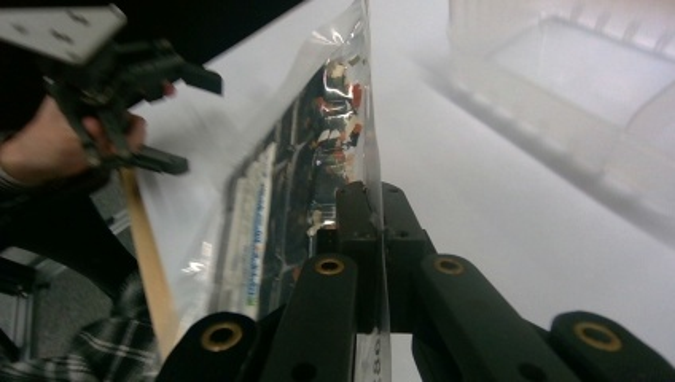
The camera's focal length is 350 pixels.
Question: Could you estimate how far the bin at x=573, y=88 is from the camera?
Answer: The bin at x=573, y=88 appears at a camera distance of 29.3 cm.

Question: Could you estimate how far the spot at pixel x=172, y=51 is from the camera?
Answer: The spot at pixel x=172, y=51 appears at a camera distance of 33.7 cm.

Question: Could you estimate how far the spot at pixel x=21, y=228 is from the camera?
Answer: The spot at pixel x=21, y=228 appears at a camera distance of 37.6 cm.

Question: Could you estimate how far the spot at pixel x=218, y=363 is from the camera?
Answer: The spot at pixel x=218, y=363 appears at a camera distance of 5.0 cm.

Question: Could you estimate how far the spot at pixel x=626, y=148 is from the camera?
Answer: The spot at pixel x=626, y=148 appears at a camera distance of 20.9 cm.

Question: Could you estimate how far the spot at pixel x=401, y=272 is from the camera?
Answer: The spot at pixel x=401, y=272 appears at a camera distance of 7.8 cm.

